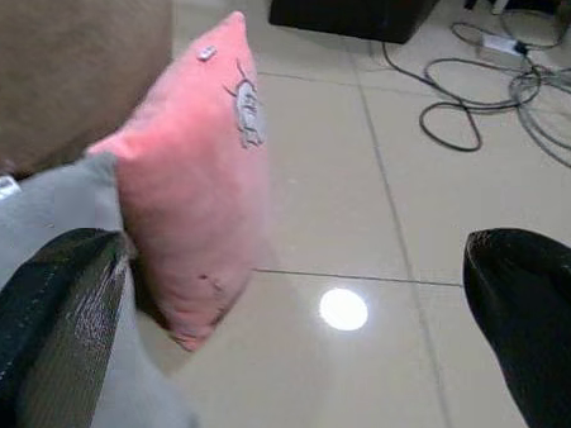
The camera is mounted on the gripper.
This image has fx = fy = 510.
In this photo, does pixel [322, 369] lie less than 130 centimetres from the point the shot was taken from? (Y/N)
Y
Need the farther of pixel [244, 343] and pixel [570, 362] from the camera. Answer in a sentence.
My answer is pixel [244, 343].
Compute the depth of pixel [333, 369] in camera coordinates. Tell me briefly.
About 73.6 centimetres.
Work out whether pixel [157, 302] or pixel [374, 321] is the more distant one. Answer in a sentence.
I think pixel [374, 321].
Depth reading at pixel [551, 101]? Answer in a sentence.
The camera is 132.5 centimetres from pixel [551, 101].
